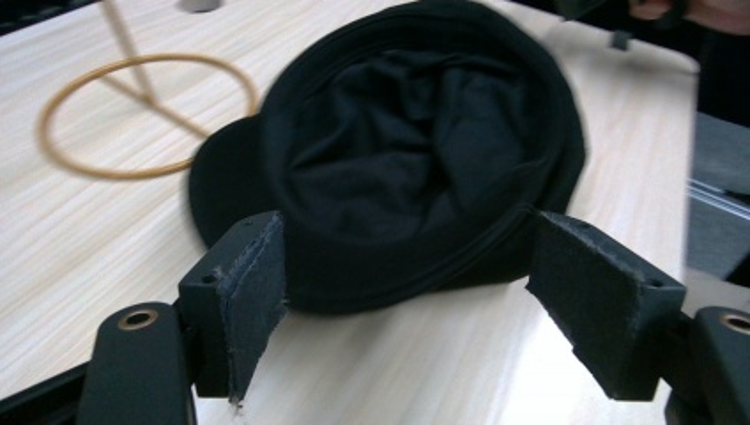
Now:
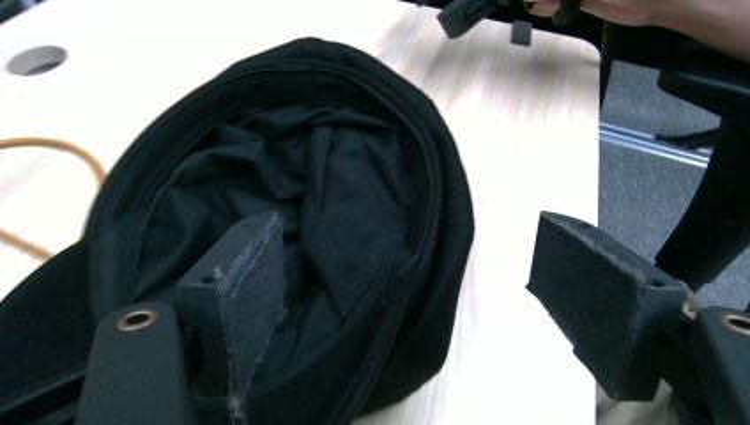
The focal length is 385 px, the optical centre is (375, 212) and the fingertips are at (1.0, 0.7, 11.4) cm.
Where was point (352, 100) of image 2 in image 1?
[482, 49]
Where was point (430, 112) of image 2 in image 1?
[553, 65]
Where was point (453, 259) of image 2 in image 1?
[570, 174]
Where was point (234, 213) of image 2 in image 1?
[371, 124]
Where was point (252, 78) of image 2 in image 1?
[401, 20]
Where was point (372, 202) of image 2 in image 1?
[496, 127]
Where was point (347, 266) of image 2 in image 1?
[473, 170]
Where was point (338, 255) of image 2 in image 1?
[465, 162]
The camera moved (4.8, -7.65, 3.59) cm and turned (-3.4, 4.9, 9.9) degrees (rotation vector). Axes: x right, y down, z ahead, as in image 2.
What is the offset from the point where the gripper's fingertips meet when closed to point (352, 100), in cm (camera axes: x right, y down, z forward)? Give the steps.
Match in image 1: (482, 49)
Lens distortion: small
With the camera's turn undone = (482, 49) rotated by (3.4, -4.9, -9.9) degrees = (418, 11)
Shift in y = 11 - 100 = -89 px
Pixels from centre = 11 - 212 = -201 px
Depth = (focal length * move down - pixels from centre * move ahead) / shift = (385 * (-7.65) - (-201) * 3.59) / (-89) = (-2945.25 - (-721.59)) / (-89) = -2223.66 / (-89) = 25.0 cm
Right of the camera = (x - centre x) * depth / focal length = (352 - 375) * 25.0 / 385 = -1.5 cm
Down from the camera = (y - centre y) * depth / focal length = (100 - 212) * 25.0 / 385 = -7.3 cm
Offset = (right, down, depth) - fingertips = (-1.5, -7.3, 25.0) - (1.0, 0.7, 11.4) = (-2.5, -8.0, 13.6) cm
Between the fingers? no
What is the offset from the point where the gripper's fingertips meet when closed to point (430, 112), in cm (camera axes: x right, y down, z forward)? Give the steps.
Match in image 1: (553, 65)
Lens distortion: small
With the camera's turn undone = (553, 65) rotated by (3.4, -4.9, -9.9) degrees = (489, 18)
Shift in y = 18 - 112 = -94 px
Pixels from centre = 18 - 212 = -194 px
Depth = (focal length * move down - pixels from centre * move ahead) / shift = (385 * (-7.65) - (-194) * 3.59) / (-94) = (-2945.25 - (-696.46)) / (-94) = -2248.79 / (-94) = 23.9 cm
Right of the camera = (x - centre x) * depth / focal length = (430 - 375) * 23.9 / 385 = 3.4 cm
Down from the camera = (y - centre y) * depth / focal length = (112 - 212) * 23.9 / 385 = -6.2 cm
Offset = (right, down, depth) - fingertips = (3.4, -6.2, 23.9) - (1.0, 0.7, 11.4) = (2.4, -6.9, 12.5) cm
Between the fingers? no
